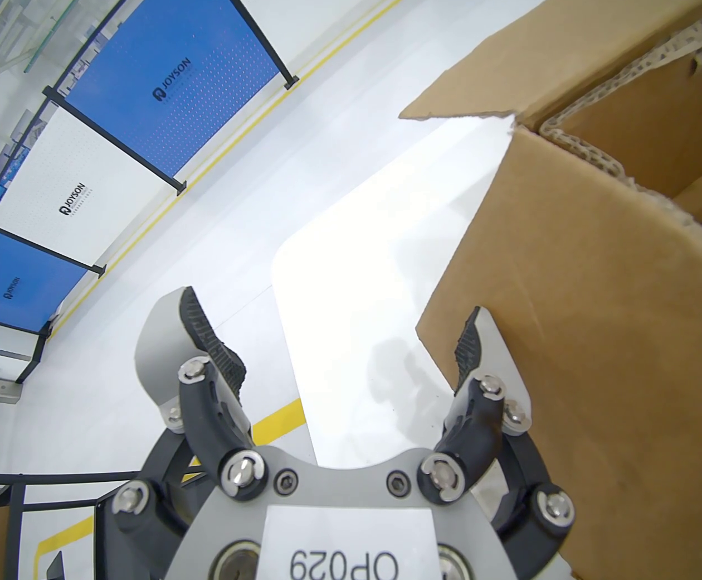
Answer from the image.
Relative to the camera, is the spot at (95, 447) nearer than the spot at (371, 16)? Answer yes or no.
yes
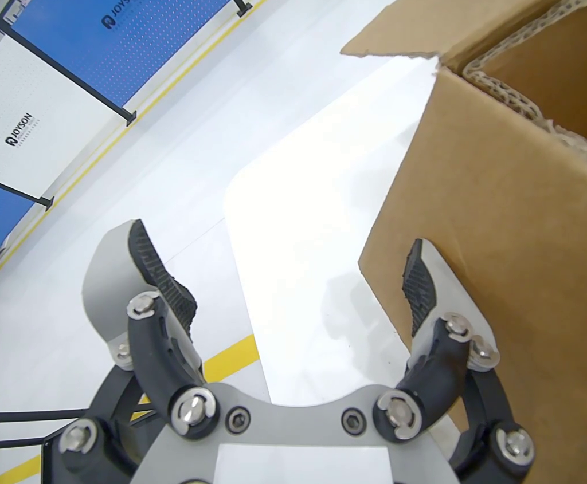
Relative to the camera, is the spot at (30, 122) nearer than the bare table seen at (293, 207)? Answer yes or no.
no
